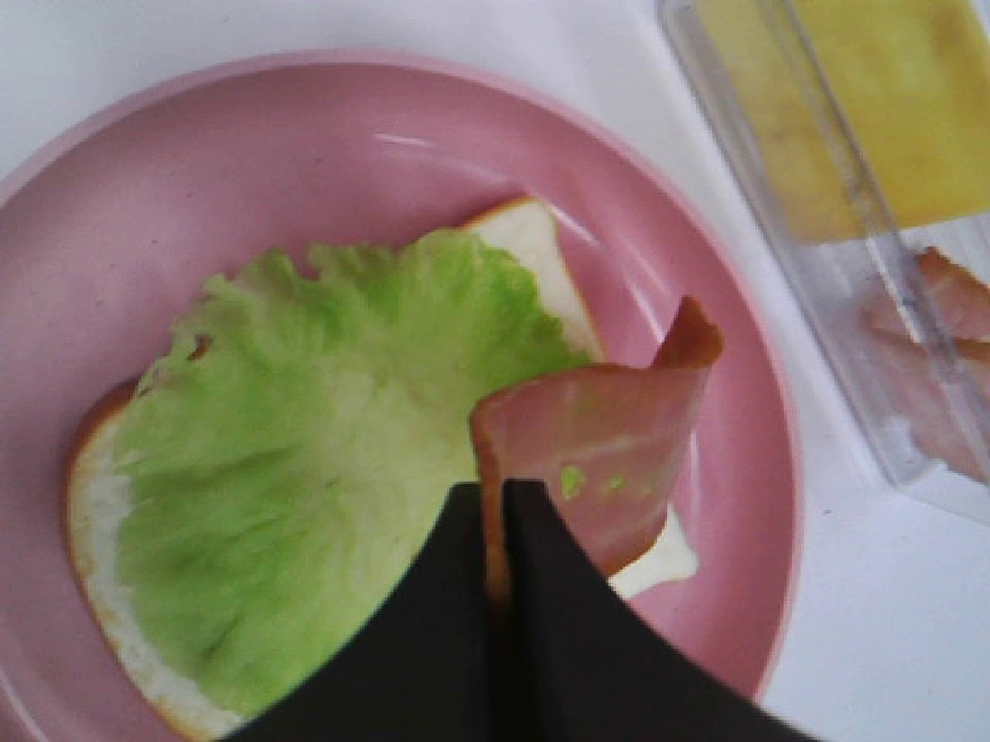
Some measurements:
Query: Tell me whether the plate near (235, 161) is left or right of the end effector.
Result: left
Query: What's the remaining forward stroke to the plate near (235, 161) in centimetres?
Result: 8.2 centimeters
